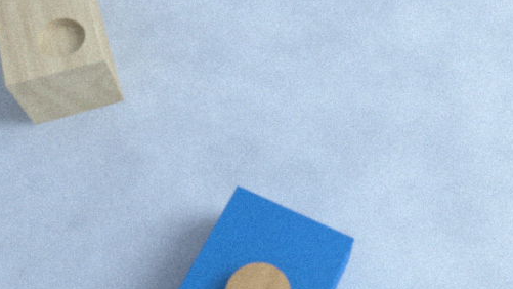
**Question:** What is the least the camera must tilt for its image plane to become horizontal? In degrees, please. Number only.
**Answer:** 28

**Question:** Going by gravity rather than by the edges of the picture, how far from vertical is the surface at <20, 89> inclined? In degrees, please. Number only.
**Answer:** 0

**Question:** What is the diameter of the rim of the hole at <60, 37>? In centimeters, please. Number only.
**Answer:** 3.5

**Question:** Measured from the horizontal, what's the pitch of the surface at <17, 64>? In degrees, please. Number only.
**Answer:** 0

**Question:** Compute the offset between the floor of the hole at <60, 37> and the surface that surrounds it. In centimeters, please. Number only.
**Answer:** 0.9

